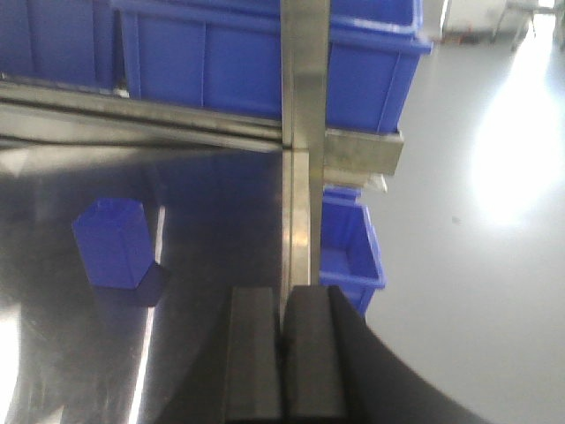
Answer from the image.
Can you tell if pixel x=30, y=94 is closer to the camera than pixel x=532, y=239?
yes

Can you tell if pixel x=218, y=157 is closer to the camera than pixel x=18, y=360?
no

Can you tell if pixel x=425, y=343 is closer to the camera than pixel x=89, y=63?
no

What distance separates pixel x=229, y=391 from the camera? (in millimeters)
approx. 78 millimetres

